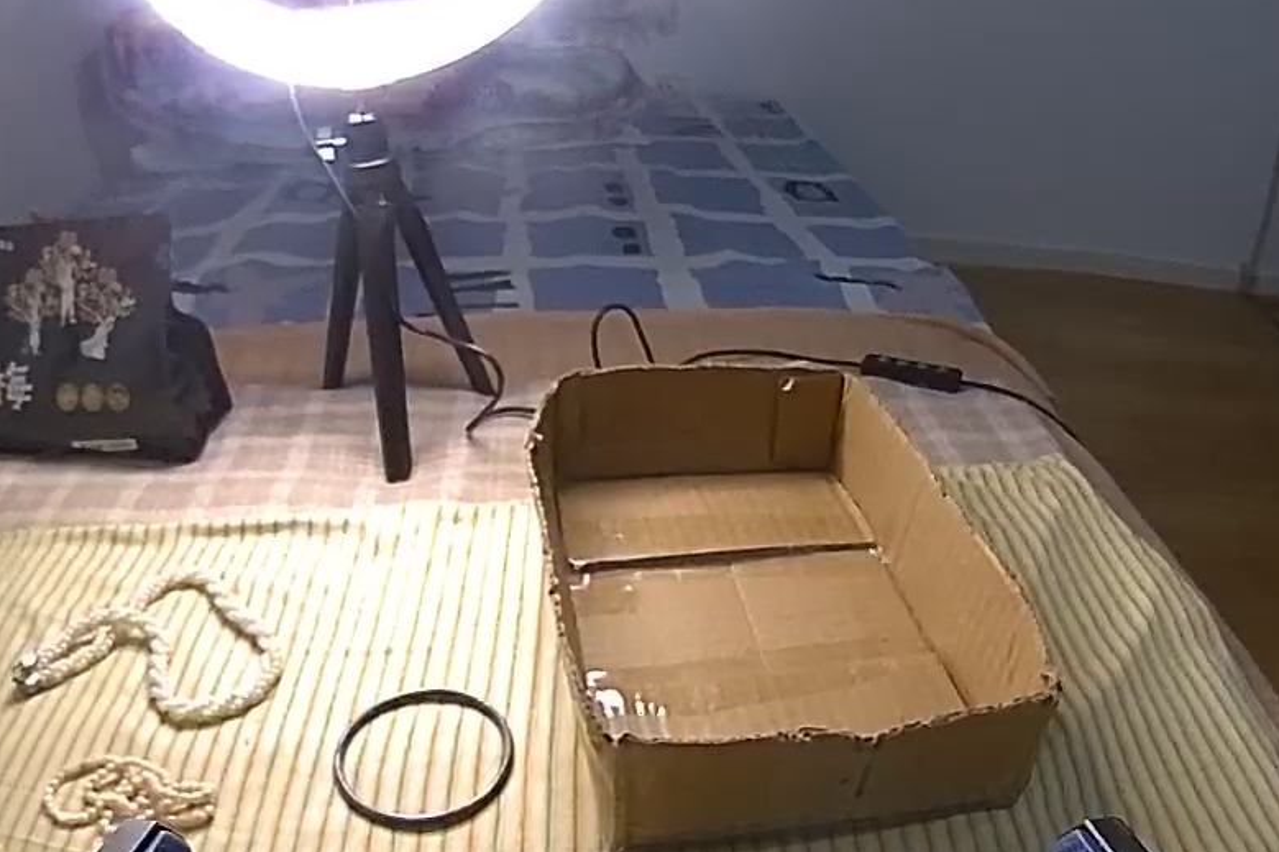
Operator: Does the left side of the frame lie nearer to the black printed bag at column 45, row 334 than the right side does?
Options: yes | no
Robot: yes
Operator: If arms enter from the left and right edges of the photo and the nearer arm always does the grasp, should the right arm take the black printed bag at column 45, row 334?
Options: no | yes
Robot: no
